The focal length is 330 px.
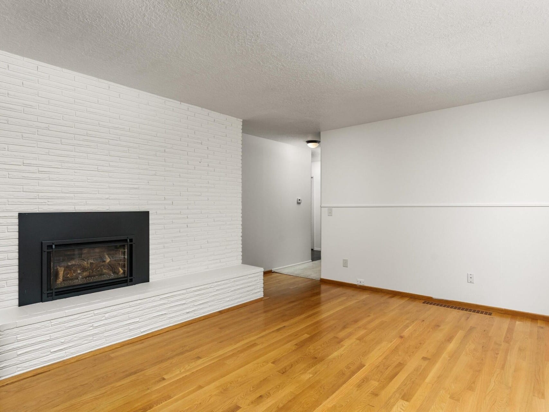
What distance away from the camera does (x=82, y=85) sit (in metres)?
3.14

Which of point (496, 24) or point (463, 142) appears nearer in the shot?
point (496, 24)

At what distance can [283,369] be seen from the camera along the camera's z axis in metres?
2.46

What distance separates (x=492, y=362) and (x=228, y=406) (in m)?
2.09

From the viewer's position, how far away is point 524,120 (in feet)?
12.0

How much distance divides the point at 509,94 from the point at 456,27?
76.0 inches

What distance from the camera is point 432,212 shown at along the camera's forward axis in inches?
170

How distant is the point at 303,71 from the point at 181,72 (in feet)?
3.79

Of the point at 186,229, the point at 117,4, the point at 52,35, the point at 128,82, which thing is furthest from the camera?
the point at 186,229

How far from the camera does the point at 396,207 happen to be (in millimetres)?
4637

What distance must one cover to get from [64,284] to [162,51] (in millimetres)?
2261

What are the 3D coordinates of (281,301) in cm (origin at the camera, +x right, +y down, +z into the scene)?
(9, 125, 425)

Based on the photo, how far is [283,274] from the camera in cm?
598

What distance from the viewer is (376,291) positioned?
15.7ft

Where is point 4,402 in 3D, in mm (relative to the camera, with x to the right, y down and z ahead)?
(-1721, 1248, 2078)

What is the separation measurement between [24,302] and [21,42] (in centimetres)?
210

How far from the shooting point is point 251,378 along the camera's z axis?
92.4 inches

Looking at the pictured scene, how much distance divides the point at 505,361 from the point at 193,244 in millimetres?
3319

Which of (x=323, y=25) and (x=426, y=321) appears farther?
(x=426, y=321)

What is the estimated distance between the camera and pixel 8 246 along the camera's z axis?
106 inches

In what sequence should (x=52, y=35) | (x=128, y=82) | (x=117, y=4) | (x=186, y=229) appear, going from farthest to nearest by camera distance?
(x=186, y=229) > (x=128, y=82) > (x=52, y=35) > (x=117, y=4)

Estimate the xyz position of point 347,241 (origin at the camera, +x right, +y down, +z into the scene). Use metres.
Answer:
(1.15, 0.56, 5.14)

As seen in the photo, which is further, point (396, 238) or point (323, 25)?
point (396, 238)
